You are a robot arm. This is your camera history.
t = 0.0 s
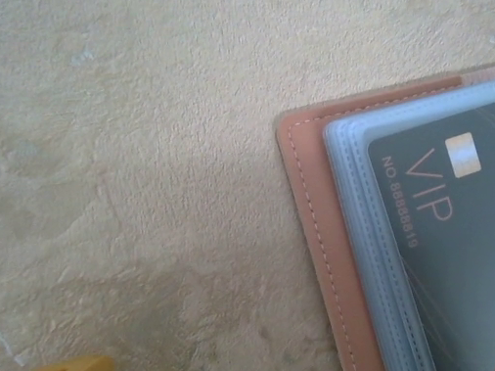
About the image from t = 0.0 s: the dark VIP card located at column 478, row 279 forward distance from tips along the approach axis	0.020 meters
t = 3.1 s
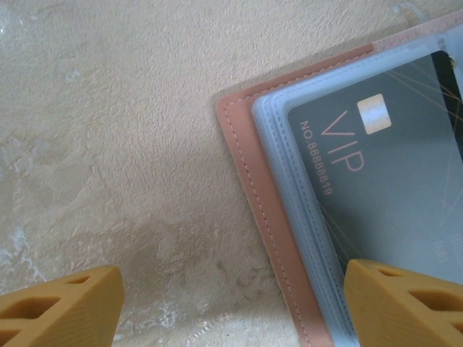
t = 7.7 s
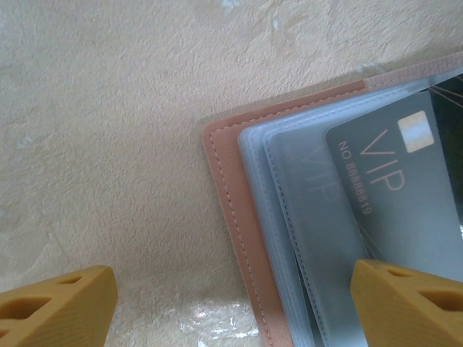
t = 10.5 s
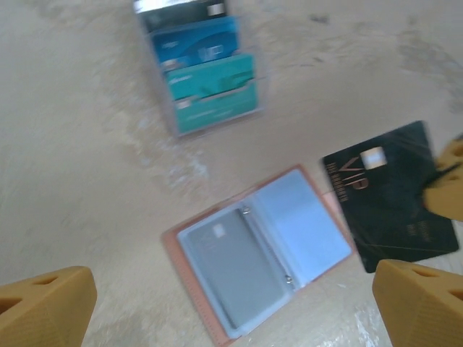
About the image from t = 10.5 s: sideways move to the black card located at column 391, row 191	right by 0.089 meters
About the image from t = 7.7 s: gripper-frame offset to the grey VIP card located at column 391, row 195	right by 0.052 meters; up by 0.025 meters; forward by 0.010 meters
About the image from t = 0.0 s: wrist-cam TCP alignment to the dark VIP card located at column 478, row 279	right by 0.049 meters; up by 0.013 meters
